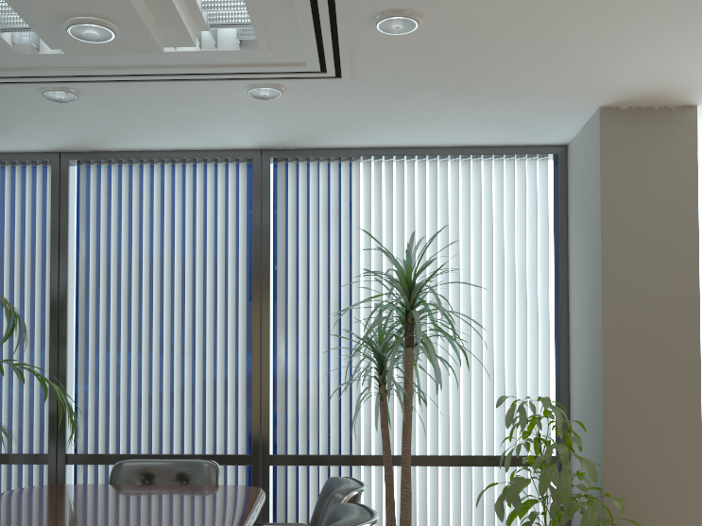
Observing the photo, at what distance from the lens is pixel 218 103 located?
5.28 meters

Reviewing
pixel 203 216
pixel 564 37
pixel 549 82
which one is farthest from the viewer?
pixel 203 216

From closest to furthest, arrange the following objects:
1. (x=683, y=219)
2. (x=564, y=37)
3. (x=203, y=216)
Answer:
1. (x=564, y=37)
2. (x=683, y=219)
3. (x=203, y=216)

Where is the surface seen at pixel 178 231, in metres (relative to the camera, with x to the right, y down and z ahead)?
(-1.31, -0.23, 6.32)

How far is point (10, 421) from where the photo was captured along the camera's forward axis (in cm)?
619

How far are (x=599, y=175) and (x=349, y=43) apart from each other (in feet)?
6.36

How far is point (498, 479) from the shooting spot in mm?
6028

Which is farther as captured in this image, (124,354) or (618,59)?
(124,354)

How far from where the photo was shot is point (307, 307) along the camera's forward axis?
6.27 metres

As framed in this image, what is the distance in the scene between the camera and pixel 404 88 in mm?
5041

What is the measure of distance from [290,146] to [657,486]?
3.43m

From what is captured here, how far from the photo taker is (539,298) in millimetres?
6242

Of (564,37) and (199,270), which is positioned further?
(199,270)

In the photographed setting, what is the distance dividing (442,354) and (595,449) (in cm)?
136

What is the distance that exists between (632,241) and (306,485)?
2.83 meters

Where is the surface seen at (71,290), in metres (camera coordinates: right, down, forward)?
(-2.11, 0.21, 6.25)

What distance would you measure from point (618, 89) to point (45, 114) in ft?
11.7

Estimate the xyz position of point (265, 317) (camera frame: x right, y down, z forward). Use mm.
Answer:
(-632, 403, 6106)

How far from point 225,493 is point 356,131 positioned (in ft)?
9.16

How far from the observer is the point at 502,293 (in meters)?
6.19

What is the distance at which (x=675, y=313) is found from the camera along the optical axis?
521 centimetres

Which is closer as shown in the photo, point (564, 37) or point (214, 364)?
point (564, 37)

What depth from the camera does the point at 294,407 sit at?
6103 mm
